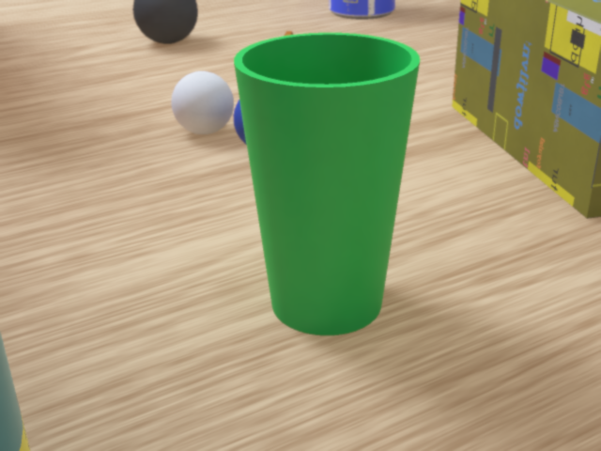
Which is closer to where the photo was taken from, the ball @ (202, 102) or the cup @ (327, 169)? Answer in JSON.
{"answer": "cup"}
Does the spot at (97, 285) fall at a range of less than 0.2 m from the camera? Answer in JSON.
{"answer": false}
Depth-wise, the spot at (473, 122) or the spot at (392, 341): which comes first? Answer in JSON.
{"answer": "spot at (392, 341)"}
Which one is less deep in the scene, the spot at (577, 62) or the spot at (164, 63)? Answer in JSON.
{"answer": "spot at (577, 62)"}
